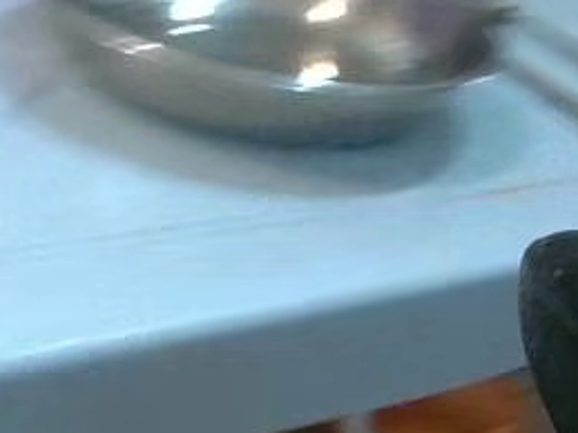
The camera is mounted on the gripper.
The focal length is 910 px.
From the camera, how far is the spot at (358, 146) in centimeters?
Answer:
28.5 cm.
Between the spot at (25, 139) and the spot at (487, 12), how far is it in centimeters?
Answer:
17.1 cm.
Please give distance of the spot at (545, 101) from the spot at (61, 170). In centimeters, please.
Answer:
19.5 cm.
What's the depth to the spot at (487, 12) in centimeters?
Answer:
32.9 cm.
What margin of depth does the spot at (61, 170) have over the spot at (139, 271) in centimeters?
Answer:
3.2 cm.
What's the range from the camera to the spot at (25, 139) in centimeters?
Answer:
24.8 cm.
